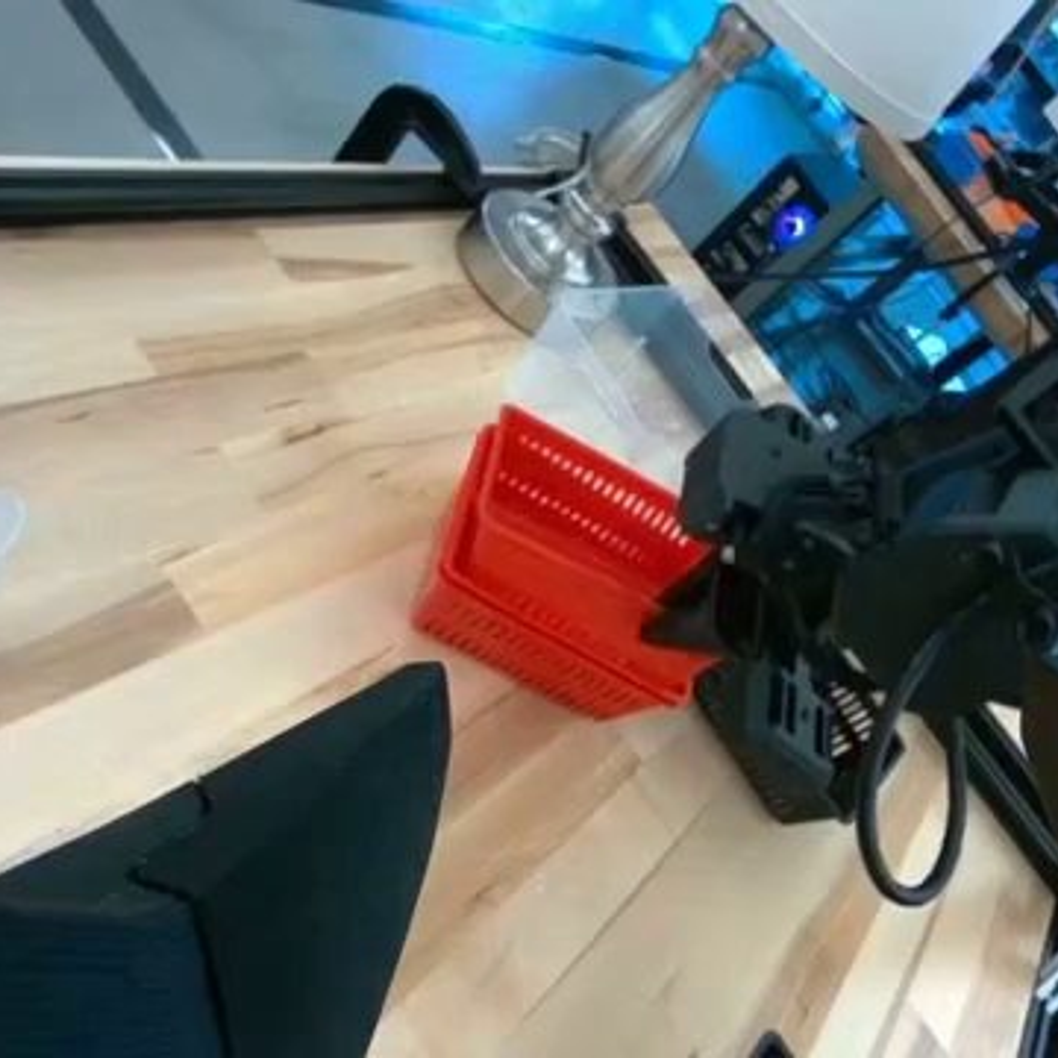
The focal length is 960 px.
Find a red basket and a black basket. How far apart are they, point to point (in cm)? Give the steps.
Red basket: pixel (527, 562), depth ~ 47.4 cm
Black basket: pixel (794, 721), depth ~ 57.9 cm
Offset across the image ~ 17.9 cm
Depth offset = 57.9 - 47.4 = 10.5 cm
Straight-line distance = sqrt(offset across the image**2 + depth offset**2) = sqrt(17.9**2 + 10.5**2) = 20.8 cm
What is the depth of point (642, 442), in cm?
72.3
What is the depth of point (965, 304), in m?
2.03
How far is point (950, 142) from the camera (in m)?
2.25
